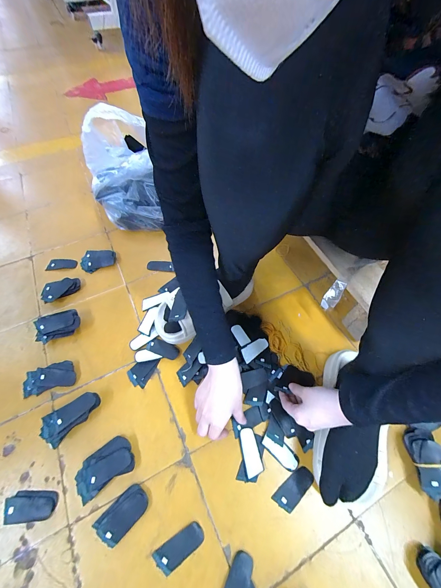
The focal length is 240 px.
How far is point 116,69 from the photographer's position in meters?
1.443

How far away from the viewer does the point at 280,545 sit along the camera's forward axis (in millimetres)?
358

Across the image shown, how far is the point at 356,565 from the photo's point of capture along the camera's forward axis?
13.70 inches

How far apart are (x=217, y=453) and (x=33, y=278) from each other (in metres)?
0.592

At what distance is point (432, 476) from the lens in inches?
15.09

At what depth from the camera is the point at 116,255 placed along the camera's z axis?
631 mm

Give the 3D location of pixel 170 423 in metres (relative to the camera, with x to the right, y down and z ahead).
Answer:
(-0.091, 0.238, 0.439)

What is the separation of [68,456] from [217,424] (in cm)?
26.5

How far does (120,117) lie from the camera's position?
557 mm

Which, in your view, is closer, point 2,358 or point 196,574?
point 196,574

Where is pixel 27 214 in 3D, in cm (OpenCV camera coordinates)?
(-58.9, -24.2, 72.4)

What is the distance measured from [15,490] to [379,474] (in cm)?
57.4

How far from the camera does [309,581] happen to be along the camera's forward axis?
0.337m

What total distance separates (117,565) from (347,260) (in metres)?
0.638

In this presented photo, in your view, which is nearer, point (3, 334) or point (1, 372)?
point (1, 372)

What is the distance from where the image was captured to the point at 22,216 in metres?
0.708

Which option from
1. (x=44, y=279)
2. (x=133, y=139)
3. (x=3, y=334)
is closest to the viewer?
(x=3, y=334)

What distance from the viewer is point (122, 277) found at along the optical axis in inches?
23.69

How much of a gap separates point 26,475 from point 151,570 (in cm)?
24.6

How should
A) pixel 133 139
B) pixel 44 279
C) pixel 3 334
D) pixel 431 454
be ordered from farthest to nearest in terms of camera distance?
pixel 133 139 > pixel 44 279 > pixel 3 334 > pixel 431 454

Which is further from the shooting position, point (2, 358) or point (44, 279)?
point (44, 279)

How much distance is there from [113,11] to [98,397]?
1986 millimetres

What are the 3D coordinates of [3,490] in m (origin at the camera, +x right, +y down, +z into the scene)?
(-0.351, 0.318, 0.385)
